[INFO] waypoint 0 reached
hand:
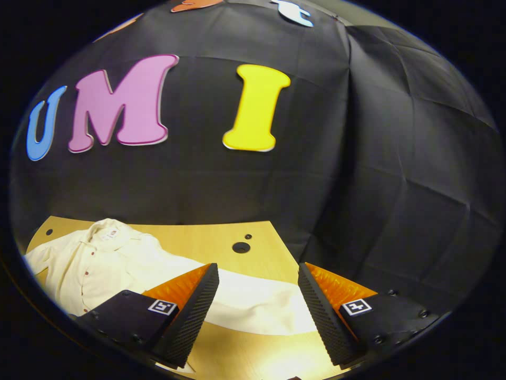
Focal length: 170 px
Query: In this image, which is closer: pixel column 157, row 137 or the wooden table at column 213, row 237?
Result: Pixel column 157, row 137.
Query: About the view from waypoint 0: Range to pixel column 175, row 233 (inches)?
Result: ~19.4 inches.
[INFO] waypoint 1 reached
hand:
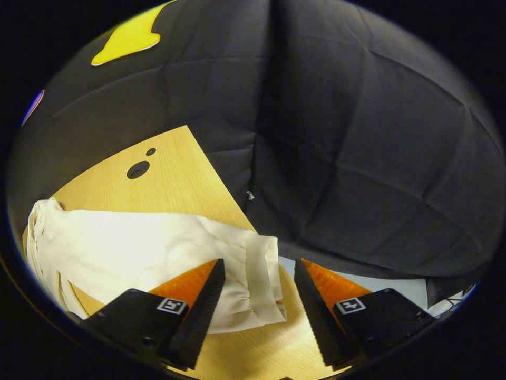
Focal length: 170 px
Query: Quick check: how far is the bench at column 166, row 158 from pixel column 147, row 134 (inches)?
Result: ~7.0 inches.
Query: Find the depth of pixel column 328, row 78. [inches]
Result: ~11.4 inches.
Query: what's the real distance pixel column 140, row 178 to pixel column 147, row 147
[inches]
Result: ~5.5 inches.
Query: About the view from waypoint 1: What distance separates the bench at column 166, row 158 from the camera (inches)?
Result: ~12.2 inches.
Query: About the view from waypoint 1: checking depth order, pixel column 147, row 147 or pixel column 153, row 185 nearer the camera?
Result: Pixel column 153, row 185.
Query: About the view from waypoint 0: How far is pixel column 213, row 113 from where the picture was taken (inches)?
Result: ~16.1 inches.
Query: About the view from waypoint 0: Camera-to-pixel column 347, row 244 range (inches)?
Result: ~23.3 inches.
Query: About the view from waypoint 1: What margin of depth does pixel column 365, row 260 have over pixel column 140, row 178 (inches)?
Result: ~10.9 inches.
